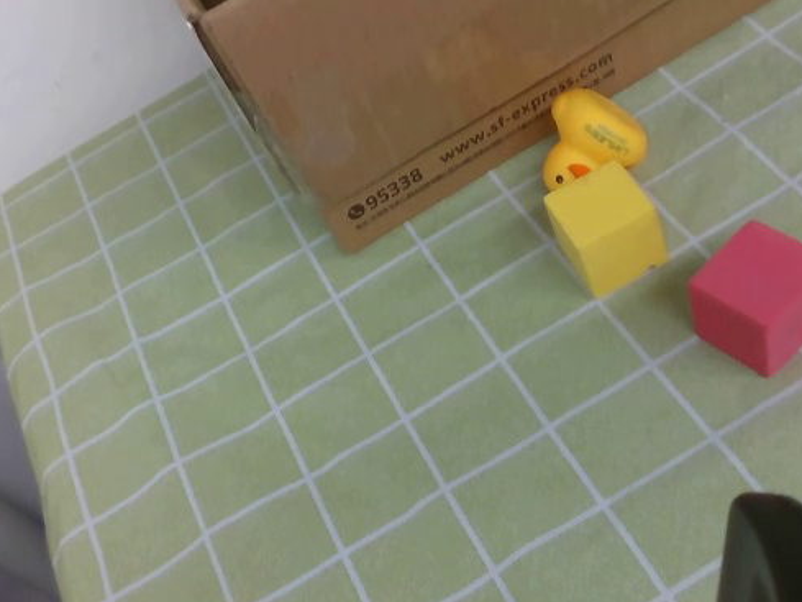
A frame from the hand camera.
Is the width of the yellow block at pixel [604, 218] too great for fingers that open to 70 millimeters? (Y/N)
N.
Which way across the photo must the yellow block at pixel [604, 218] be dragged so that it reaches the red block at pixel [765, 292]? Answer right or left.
right
